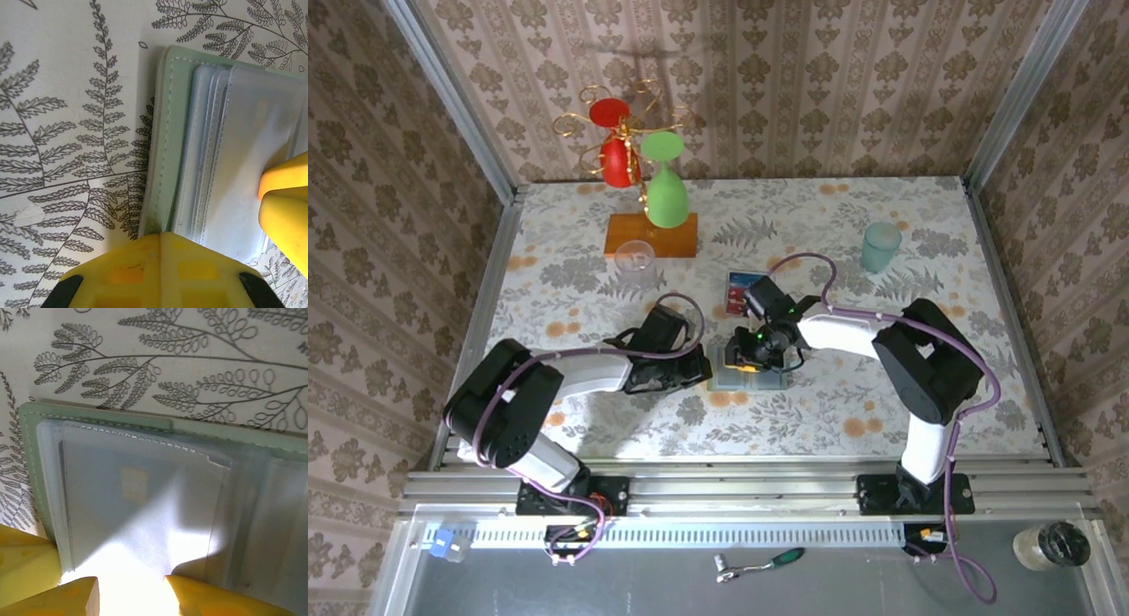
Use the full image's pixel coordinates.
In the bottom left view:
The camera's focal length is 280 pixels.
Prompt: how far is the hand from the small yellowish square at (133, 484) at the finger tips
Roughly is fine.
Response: Roughly 3cm.

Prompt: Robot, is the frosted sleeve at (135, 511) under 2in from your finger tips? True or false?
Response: True.

